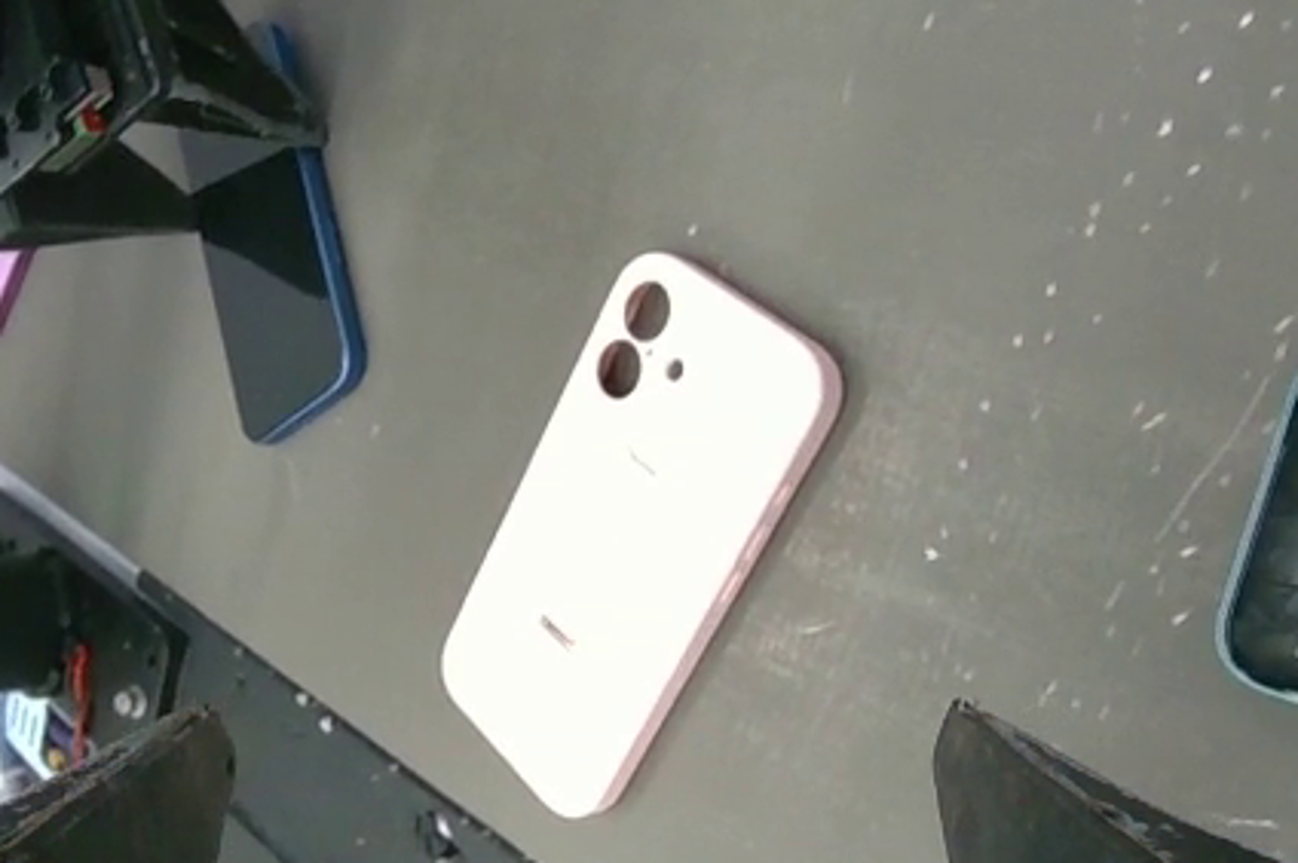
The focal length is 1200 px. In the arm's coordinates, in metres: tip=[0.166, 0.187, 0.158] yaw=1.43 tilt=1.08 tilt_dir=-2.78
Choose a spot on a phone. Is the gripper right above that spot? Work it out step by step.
Phone: pixel (696, 405)
Going straight down, the gripper lands at: (1041, 672)
Error right in the image: about -0.085 m
Error up in the image: about 0.065 m
Image right, in the arm's axes = (cos(yaw), sin(yaw)) = (cos(1.43), sin(1.43)) = (0.140, 0.990)
Image up, in the arm's axes = (-sin(yaw), cos(yaw)) = (-0.990, 0.140)
Move = error right * image right + error up * image up = -0.085 * (0.140, 0.990) + 0.065 * (-0.990, 0.140) = (-0.076, -0.075) m
Goal = tip + move = (0.166, 0.187) + (-0.076, -0.075) = (0.090, 0.112) m
Distance to move = sqrt((-0.076)^2 + (-0.075)^2) = 0.107 m
Lined up (within 0.02 m)? 0.107 >= 0.02, so no
